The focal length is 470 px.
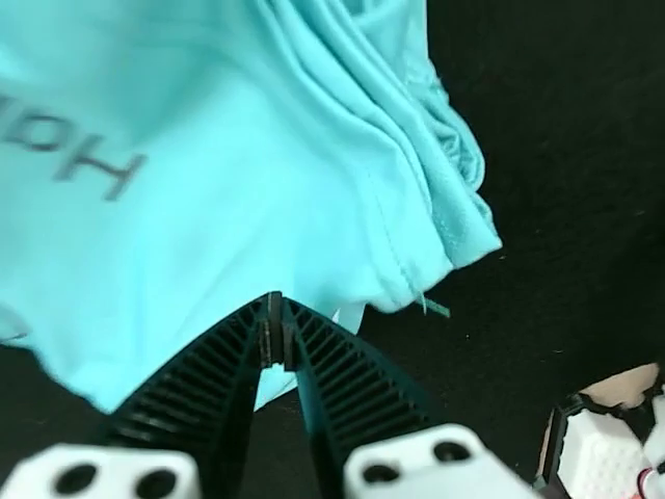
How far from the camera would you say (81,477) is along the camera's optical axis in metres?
0.071

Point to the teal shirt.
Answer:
[209, 166]

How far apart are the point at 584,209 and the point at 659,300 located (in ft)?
0.172

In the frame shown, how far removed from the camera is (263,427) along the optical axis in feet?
0.685

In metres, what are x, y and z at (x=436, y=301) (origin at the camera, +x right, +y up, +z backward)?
(0.044, -0.022, -0.178)

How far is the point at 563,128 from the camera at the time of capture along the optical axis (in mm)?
151

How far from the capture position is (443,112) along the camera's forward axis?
127mm

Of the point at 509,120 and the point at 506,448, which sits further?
the point at 506,448

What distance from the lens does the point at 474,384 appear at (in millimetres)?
194

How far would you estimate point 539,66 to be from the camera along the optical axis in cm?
14.4

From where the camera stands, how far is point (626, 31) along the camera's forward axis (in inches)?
5.54

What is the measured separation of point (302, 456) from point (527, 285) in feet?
0.405

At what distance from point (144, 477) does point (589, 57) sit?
158 mm

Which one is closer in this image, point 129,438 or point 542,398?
point 129,438

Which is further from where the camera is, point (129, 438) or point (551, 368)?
point (551, 368)

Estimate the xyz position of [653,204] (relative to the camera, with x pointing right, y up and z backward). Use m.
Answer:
(0.113, 0.013, -0.161)

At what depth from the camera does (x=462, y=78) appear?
0.146 meters

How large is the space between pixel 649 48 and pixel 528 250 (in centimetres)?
7.2
